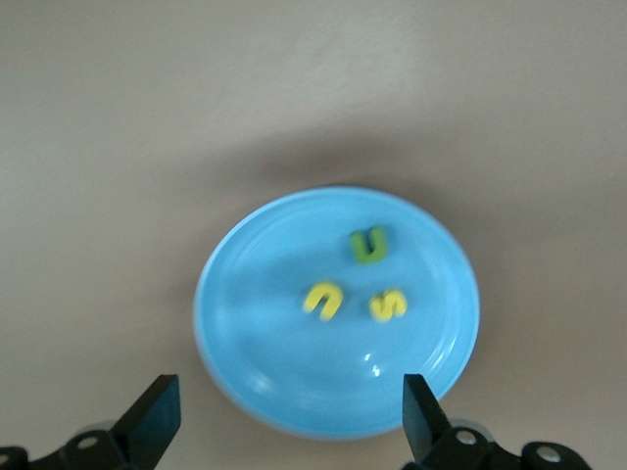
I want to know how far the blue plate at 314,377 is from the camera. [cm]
29.7 centimetres

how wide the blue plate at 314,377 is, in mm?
196 millimetres

